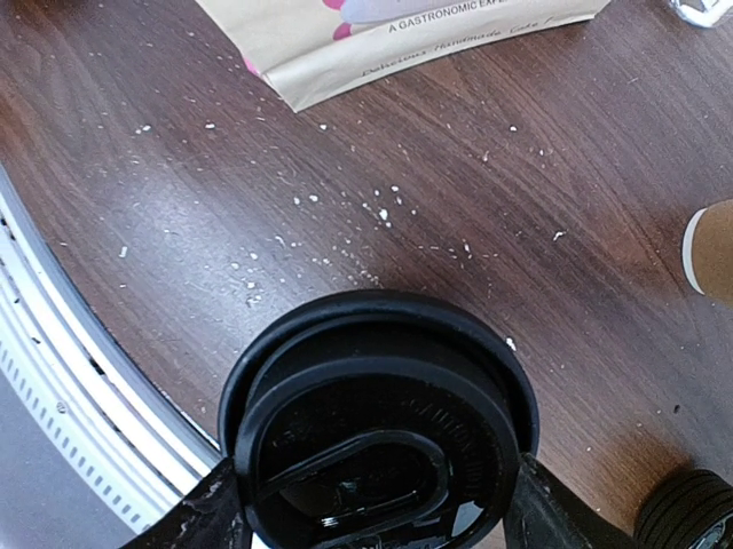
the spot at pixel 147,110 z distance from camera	21.7 cm.
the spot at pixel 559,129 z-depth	20.3 cm.
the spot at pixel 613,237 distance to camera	20.5 cm.
